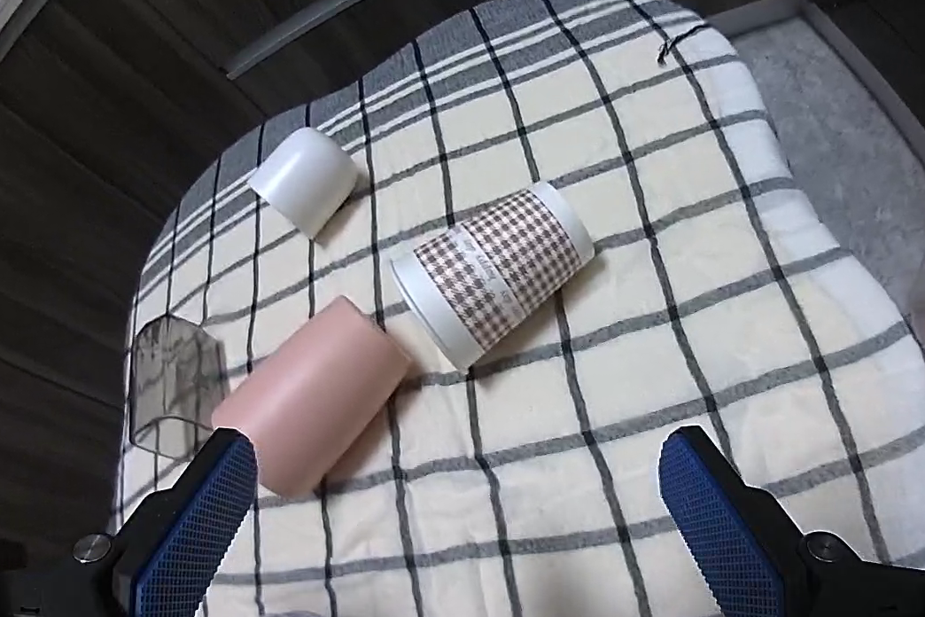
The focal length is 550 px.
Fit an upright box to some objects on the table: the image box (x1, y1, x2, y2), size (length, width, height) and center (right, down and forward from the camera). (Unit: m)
1. checkered paper cup: [390, 182, 595, 371], [0.092, 0.047, 0.065], [0.023, -0.016, 0.274] m

